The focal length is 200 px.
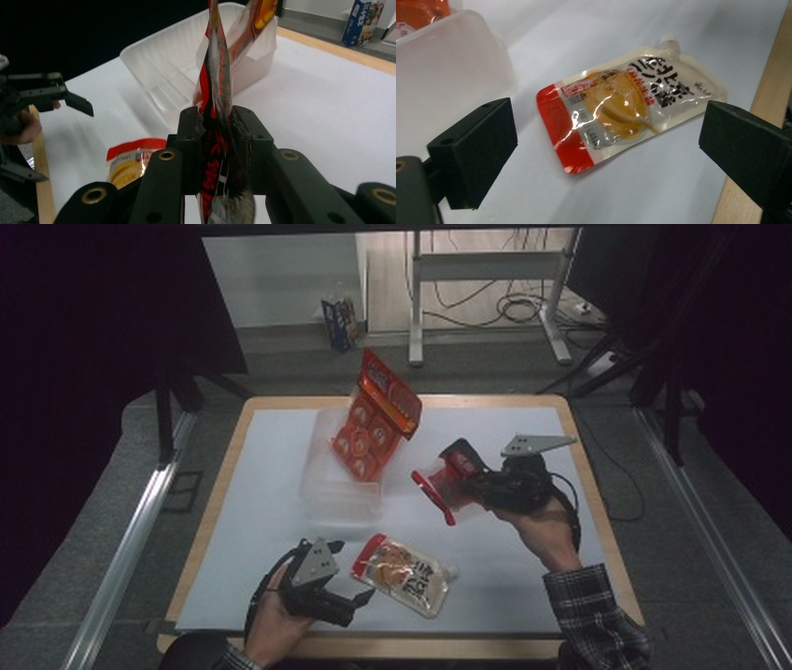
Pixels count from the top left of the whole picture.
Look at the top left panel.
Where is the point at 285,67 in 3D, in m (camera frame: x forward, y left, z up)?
(0.369, -0.160, 0.080)

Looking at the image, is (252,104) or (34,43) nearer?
(252,104)

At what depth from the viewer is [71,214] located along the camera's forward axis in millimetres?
50

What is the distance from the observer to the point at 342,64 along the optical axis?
0.348 meters

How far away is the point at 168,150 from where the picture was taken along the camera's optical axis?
74 mm

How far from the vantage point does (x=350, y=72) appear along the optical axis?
1.092 ft

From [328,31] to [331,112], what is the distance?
1.571 metres

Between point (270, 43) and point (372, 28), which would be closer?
point (270, 43)

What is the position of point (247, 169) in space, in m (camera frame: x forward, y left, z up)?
(0.076, -0.019, -0.022)

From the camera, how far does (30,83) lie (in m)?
0.252

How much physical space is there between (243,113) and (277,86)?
275 mm

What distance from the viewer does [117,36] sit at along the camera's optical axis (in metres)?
1.060

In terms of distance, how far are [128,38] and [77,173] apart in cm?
97.5

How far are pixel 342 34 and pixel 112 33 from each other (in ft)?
5.005

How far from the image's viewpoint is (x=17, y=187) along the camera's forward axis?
0.474 meters

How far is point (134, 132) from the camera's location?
33.1 cm

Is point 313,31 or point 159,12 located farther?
point 313,31
